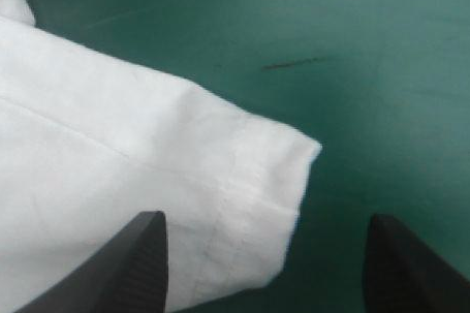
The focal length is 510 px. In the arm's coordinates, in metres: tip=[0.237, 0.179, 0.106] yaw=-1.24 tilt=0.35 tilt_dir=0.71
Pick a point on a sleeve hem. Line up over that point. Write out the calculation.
Sleeve hem: pixel (261, 191)
Spot straight below the gripper: (271, 234)
Error right in the image: about -0.002 m
Error up in the image: about 0.011 m
Image right, in the arm's axes = (cos(yaw), sin(yaw)) = (cos(-1.24), sin(-1.24)) = (0.325, -0.946)
Image up, in the arm's axes = (-sin(yaw), cos(yaw)) = (0.946, 0.325)
Move = error right * image right + error up * image up = -0.002 * (0.325, -0.946) + 0.011 * (0.946, 0.325) = (0.010, 0.005) m
New position = tip + move = (0.237, 0.179) + (0.010, 0.005) = (0.247, 0.184) m
Distance to move = sqrt(0.010^2 + 0.005^2) = 0.011 m
Lined up before the move (within 0.02 m)? 0.011 < 0.02, so yes
